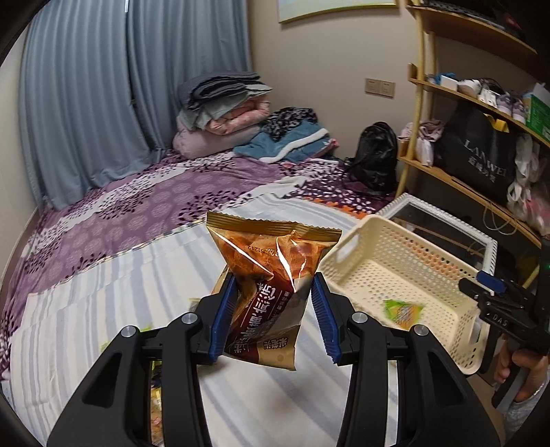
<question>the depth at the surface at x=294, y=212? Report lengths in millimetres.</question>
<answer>611 mm.</answer>
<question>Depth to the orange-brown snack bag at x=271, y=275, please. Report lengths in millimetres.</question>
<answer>104 mm.</answer>
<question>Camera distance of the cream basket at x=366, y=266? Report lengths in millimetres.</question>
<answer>397 mm.</answer>
